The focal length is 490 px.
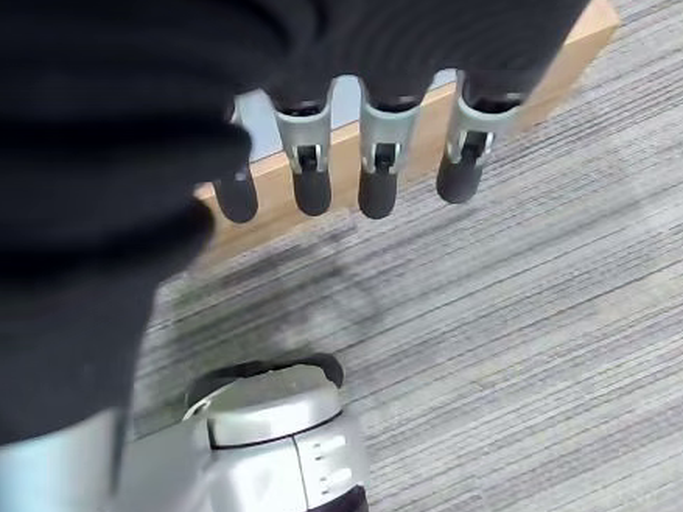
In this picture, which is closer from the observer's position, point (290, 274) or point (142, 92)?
point (142, 92)

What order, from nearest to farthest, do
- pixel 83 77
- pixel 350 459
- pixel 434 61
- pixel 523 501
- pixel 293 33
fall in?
pixel 83 77, pixel 293 33, pixel 434 61, pixel 350 459, pixel 523 501

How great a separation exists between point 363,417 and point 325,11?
0.516m

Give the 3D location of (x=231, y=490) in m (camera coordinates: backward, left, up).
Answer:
(-0.261, 0.060, -0.127)

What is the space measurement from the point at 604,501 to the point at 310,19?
591 mm

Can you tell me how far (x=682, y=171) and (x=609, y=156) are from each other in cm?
7.7

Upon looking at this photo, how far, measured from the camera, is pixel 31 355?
6.7cm

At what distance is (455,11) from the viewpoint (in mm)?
90

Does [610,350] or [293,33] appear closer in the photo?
[293,33]

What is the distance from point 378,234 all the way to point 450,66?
46.4cm

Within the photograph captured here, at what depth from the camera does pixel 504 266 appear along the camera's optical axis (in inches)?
22.11

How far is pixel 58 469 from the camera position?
3.51 inches

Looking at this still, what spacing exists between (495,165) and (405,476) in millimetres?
358

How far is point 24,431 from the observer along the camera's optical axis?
76mm

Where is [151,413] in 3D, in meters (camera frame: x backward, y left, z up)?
(-0.561, 0.223, -0.185)

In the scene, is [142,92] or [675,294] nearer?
[142,92]

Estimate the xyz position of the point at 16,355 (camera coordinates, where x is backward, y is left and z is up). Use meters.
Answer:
(-0.066, 0.045, -0.014)

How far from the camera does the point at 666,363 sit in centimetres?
53.0

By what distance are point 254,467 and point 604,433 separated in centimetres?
41.2

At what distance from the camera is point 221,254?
0.563 meters

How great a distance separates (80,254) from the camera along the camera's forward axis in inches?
2.44

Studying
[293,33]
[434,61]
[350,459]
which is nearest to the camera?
[293,33]

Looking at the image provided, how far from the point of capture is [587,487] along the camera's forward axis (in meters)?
0.519
